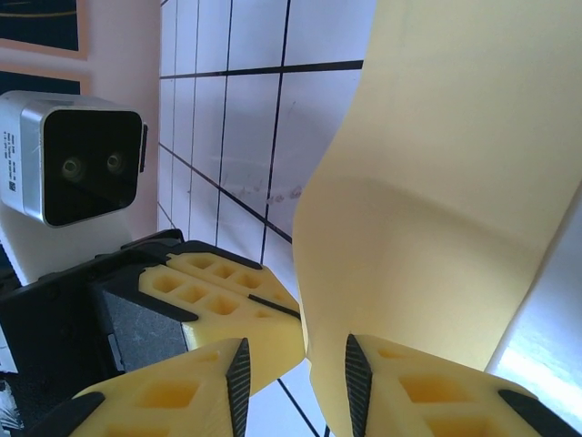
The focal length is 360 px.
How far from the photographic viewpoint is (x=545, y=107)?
9.8cm

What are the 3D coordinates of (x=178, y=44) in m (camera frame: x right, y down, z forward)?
(-0.140, -0.223, 0.446)

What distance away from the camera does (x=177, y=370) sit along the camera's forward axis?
0.238 ft

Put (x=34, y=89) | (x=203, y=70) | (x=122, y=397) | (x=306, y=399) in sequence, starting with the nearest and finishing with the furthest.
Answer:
(x=122, y=397) → (x=306, y=399) → (x=203, y=70) → (x=34, y=89)

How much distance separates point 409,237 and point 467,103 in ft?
0.172

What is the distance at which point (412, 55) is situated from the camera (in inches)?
5.37

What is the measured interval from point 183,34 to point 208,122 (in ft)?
0.498

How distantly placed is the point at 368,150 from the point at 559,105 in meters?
0.075

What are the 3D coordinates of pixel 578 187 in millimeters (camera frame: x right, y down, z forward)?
(75, -9, 92)

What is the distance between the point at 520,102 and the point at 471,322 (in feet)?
0.233

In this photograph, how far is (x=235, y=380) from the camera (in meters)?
0.076

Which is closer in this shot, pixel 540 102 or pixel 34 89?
pixel 540 102

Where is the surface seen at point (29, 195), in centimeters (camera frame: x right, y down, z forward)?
(-8.8, -0.9, 12.0)

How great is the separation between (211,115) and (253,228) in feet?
0.458

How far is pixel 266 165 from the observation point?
248mm

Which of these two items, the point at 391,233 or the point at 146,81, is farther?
the point at 146,81

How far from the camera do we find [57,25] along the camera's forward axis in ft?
1.670

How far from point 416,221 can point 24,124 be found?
14.0 centimetres

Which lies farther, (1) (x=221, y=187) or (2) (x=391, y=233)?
(1) (x=221, y=187)

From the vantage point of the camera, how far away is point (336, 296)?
18.4 cm

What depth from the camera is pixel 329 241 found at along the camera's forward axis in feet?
0.617

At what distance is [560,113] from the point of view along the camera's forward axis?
0.312ft

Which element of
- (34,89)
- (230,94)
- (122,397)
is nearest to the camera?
(122,397)
